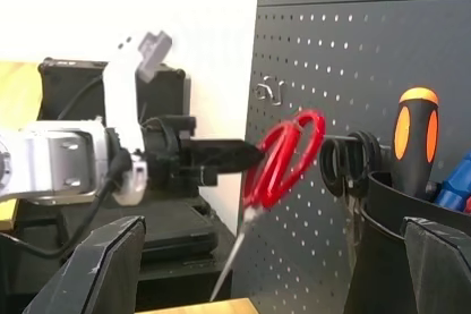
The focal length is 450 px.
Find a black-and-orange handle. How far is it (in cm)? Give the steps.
Location: (417, 121)
Edge pixels: (393, 138), (436, 144)
Span in the image = √((436 - 393)² + (144 - 138)²) = 43 px
Physical span ≈ 2.4 cm
Distance from the camera = focal length × physical span / span in the image = 450 × 2.4 / 43 = 25.1 cm
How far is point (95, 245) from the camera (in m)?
0.105
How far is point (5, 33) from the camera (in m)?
1.727
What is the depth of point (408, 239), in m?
0.123
